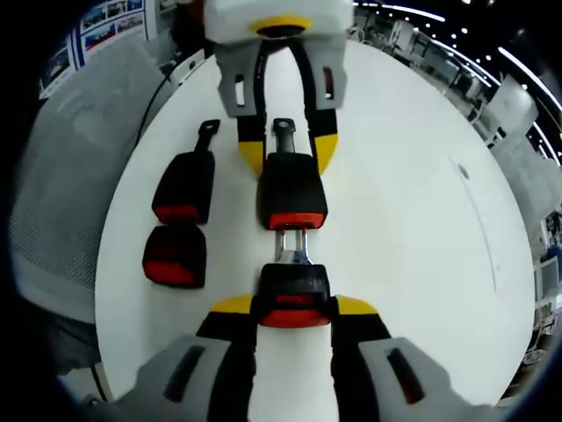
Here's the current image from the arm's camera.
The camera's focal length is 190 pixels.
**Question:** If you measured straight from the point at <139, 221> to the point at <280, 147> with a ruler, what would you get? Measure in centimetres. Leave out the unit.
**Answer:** 17.9

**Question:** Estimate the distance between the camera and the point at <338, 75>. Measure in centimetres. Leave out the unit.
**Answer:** 10.4

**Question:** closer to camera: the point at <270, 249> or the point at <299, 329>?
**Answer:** point at <299, 329>

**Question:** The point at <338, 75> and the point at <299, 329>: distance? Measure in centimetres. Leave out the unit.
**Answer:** 19.5

